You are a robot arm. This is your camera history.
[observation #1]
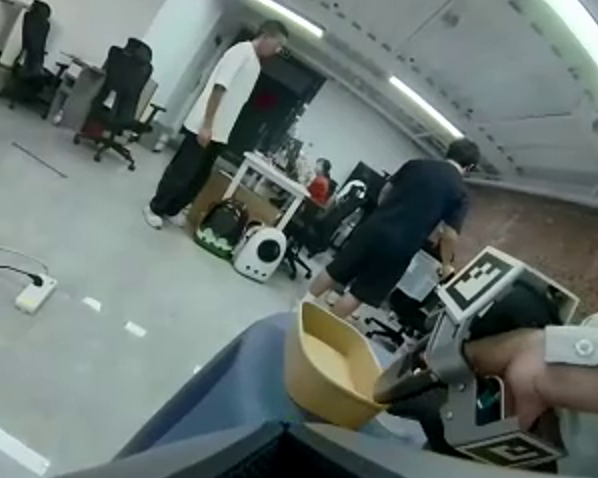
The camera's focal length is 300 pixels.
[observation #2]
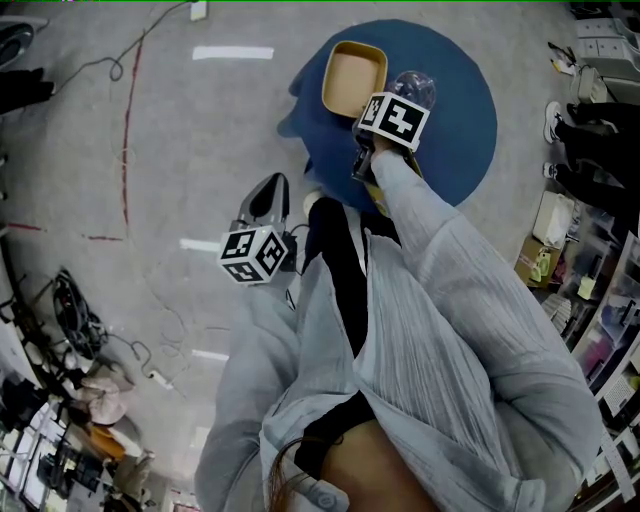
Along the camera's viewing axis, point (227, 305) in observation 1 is 1.7 m out.
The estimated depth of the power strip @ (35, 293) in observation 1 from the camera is 0.8 m.
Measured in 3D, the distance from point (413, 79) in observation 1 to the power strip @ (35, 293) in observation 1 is 4.4 m.
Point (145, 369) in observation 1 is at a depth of 0.9 m.
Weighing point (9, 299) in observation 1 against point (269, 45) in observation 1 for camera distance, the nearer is point (9, 299) in observation 1.
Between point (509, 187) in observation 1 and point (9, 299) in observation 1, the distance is 5.1 m.
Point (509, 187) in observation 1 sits 3.9 m from the camera.
